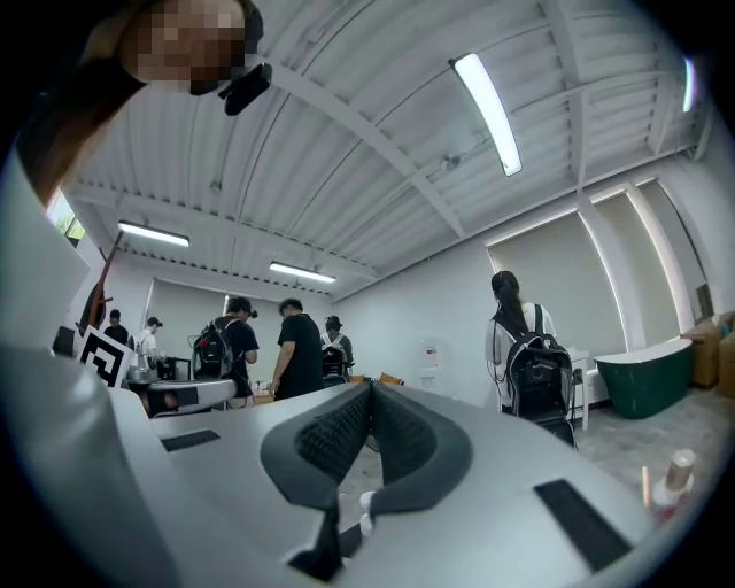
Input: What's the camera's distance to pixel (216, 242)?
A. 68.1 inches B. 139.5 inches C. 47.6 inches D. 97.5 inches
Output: D.
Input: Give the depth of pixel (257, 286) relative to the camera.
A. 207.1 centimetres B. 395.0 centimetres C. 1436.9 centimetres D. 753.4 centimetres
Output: B.
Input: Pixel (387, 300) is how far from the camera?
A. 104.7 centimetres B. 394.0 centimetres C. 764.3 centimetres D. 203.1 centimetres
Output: B.
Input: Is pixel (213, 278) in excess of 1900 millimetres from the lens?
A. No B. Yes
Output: B.
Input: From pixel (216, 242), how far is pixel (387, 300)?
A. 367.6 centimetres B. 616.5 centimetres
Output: A.
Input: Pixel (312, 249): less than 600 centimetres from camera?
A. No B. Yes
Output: B.
